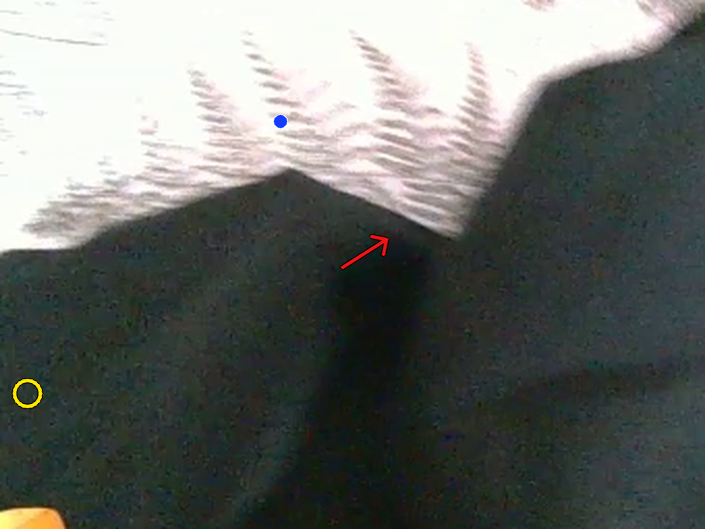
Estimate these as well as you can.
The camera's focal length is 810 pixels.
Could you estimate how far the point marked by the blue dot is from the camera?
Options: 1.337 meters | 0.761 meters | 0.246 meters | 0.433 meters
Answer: 0.246 meters
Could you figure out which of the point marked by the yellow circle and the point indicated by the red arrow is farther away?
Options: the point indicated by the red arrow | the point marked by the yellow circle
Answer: the point indicated by the red arrow
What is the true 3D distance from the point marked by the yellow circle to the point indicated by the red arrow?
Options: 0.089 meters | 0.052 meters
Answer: 0.089 meters
